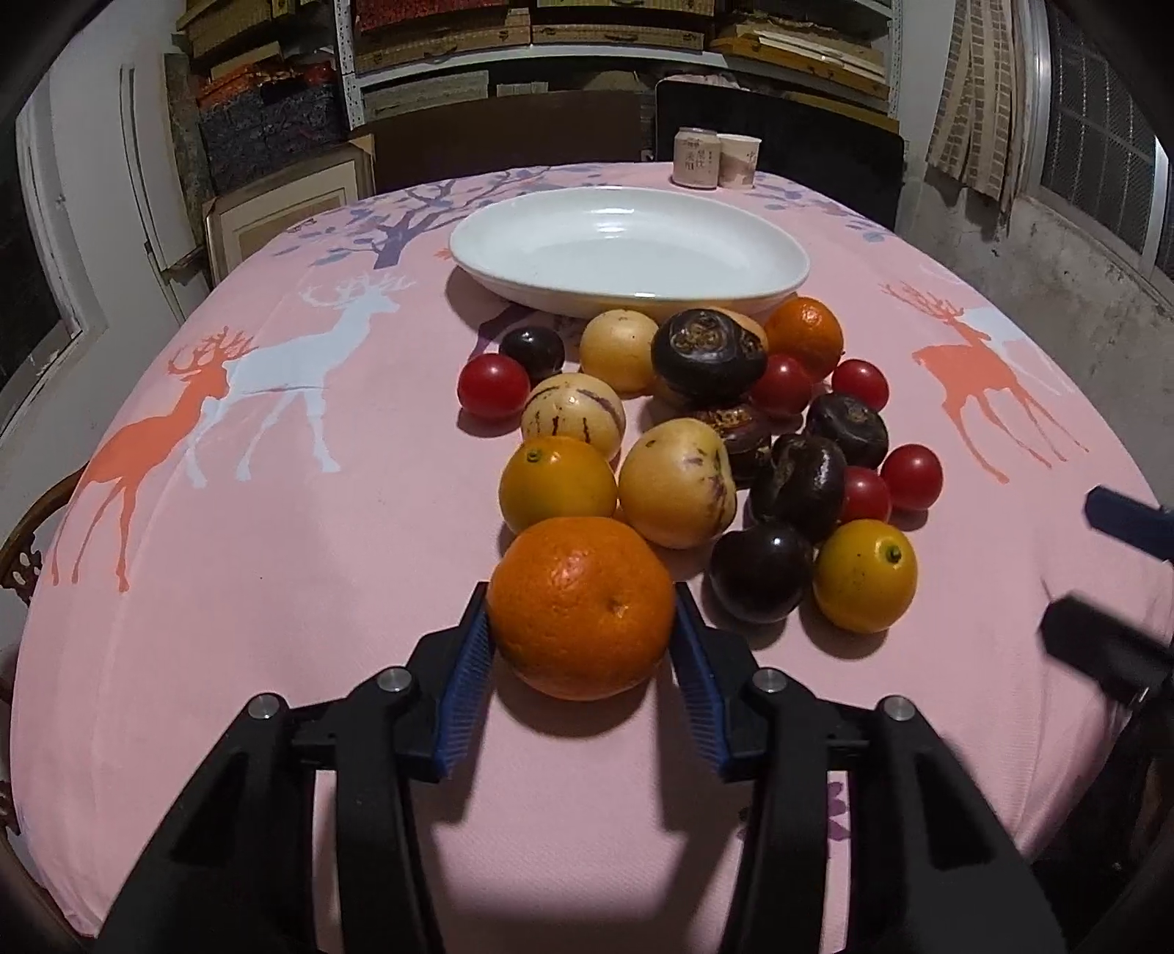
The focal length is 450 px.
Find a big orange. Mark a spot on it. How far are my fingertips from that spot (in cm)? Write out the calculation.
Where the fingertips would meet: at (579, 601), depth ≈ 13.1 cm
Big orange: at (580, 597), depth ≈ 9.5 cm
Ahead = object depth − fingertip depth = 9.5 − 13.1 = -3.6 cm
Right of the fingertips ≈ 0.0 cm
Down from the fingertips ≈ -1.0 cm
Distance = √(ahead² + right² + down²) = √((-3.6)² + 0.0² + (-1.0)²) = 3.7 cm
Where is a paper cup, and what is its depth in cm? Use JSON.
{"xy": [739, 150], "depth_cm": 48.6}
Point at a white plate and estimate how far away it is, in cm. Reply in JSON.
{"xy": [577, 253], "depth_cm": 31.6}
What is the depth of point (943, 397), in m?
0.22
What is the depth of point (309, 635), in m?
0.13
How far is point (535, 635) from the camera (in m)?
0.10
